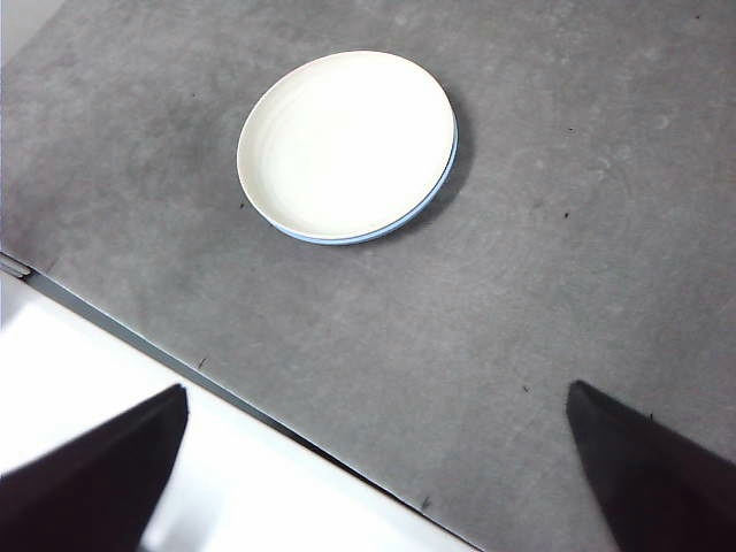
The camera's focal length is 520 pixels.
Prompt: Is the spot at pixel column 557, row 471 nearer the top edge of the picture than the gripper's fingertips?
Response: No.

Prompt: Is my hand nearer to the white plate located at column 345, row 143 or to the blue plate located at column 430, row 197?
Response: The blue plate.

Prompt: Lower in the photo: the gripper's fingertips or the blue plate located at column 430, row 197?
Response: The gripper's fingertips.

